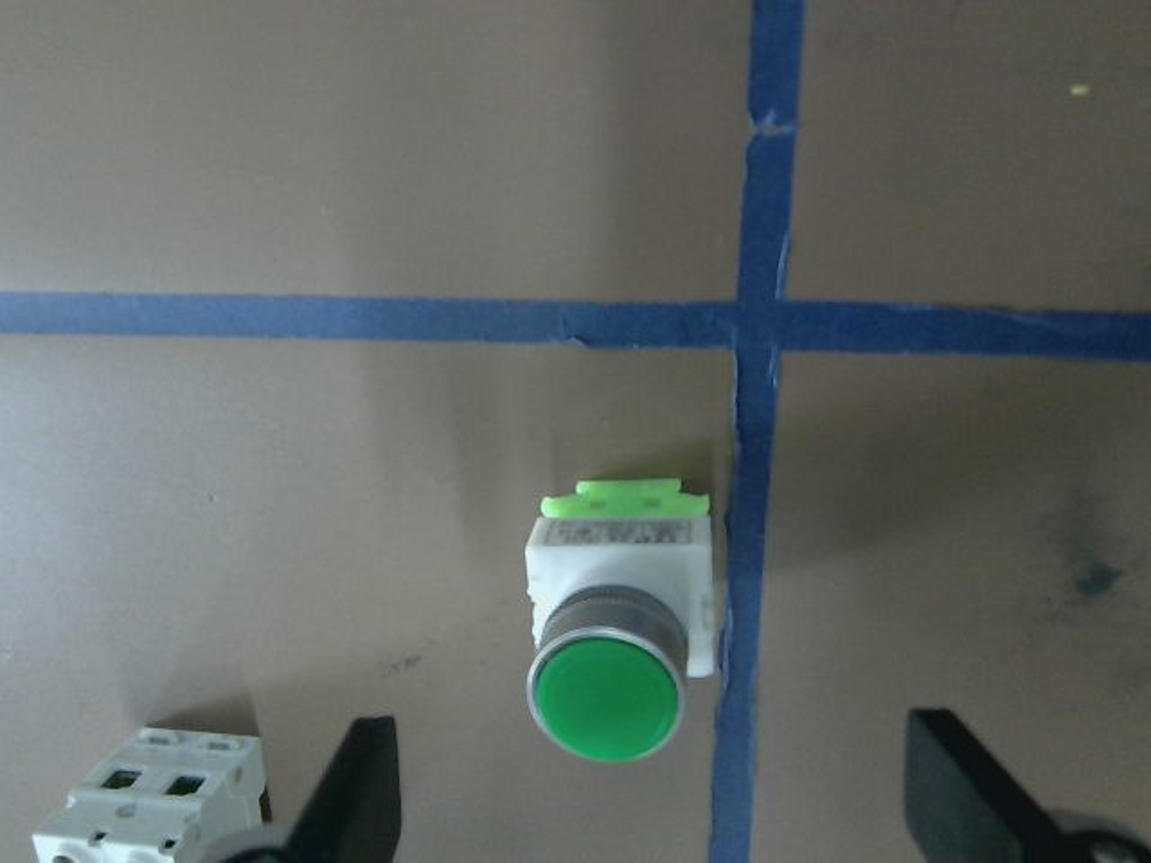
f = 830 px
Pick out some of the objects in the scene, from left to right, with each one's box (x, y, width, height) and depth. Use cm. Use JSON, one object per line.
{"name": "white terminal block", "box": [32, 728, 234, 135], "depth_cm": 20.6}
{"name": "white terminal block", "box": [525, 516, 191, 162], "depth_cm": 15.9}
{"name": "green push button", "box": [534, 638, 146, 124], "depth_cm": 14.0}

